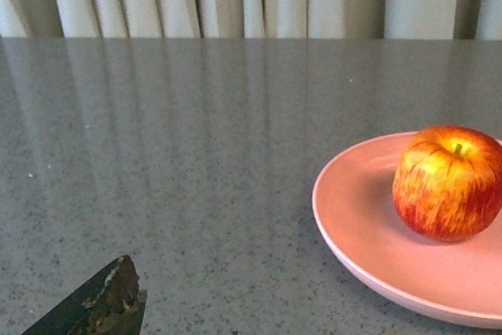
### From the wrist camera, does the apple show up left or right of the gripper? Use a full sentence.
In the photo, the apple is found to the right of the gripper.

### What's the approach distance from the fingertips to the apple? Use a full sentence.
In the pointing direction, the distance still to close between the jaws and the apple is 0.175m.

